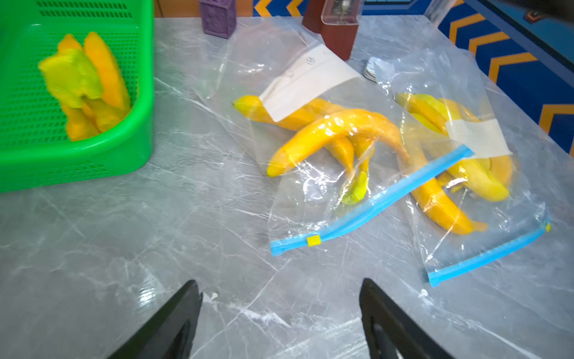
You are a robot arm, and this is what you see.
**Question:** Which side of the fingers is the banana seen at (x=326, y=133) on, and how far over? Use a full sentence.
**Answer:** Centering the tool tip on the banana seen at (x=326, y=133) calls for a sideways translation of 6 cm right.

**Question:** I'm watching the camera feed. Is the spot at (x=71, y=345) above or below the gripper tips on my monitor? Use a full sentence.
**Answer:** The spot at (x=71, y=345) appears below the gripper tips in the image.

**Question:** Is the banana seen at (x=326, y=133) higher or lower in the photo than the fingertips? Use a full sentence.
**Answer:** The banana seen at (x=326, y=133) is higher in the photo.

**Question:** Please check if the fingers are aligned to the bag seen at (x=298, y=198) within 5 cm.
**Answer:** No.

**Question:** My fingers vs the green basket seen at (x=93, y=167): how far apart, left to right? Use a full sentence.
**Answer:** The left/right displacement of the green basket seen at (x=93, y=167) relative to the tool tip is 20 cm left.

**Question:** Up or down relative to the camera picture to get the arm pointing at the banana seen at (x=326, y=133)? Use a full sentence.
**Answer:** Pointing the TCP at the banana seen at (x=326, y=133) means moving it in the image up.

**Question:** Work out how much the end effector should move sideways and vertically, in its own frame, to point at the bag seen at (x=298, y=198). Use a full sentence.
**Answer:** In gripper coordinates, pointing the fingers straight at the bag seen at (x=298, y=198) calls for a shift of 2 cm right and 6 cm down.

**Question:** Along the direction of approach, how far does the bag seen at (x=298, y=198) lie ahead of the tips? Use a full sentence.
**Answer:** The bag seen at (x=298, y=198) lies ahead of the gripper tips, along the gripper axis, by 17 cm.

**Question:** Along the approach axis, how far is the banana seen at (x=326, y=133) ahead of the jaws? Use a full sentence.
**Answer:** Looking down the gripper's axis, the fingertips are behind the banana seen at (x=326, y=133) by 20 cm.

